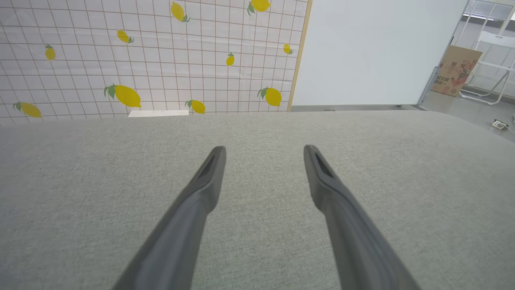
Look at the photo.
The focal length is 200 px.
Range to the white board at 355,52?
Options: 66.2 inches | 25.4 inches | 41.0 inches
41.0 inches
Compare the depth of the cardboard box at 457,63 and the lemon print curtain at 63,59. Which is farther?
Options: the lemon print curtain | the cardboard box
the cardboard box
